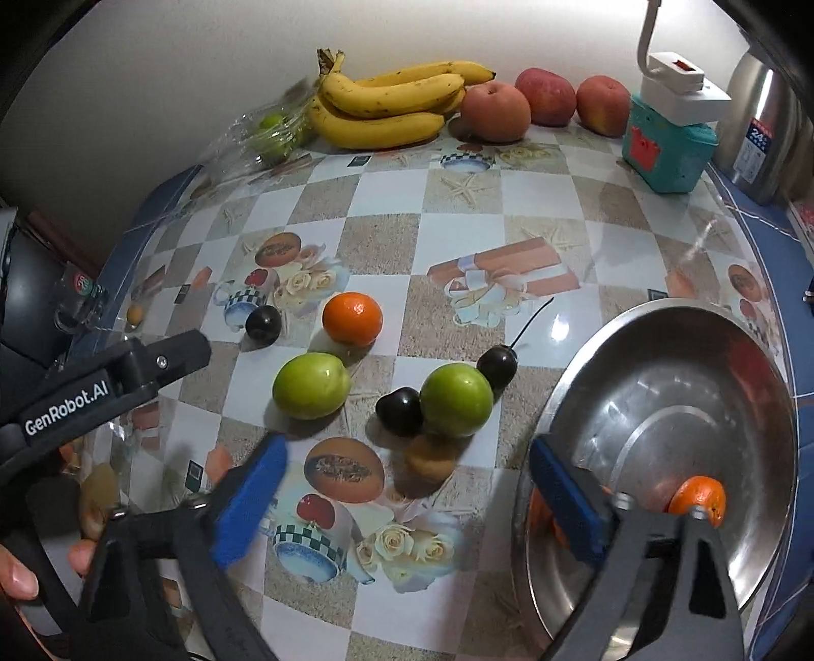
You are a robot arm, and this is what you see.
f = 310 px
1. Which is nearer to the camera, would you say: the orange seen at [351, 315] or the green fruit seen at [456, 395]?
The green fruit is closest.
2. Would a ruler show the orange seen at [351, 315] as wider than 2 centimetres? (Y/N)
Y
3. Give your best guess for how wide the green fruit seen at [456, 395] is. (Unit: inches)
1.3 inches
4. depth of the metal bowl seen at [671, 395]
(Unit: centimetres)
14.5 centimetres or so.
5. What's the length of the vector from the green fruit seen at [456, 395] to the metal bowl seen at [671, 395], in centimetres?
I get 15.1 centimetres.
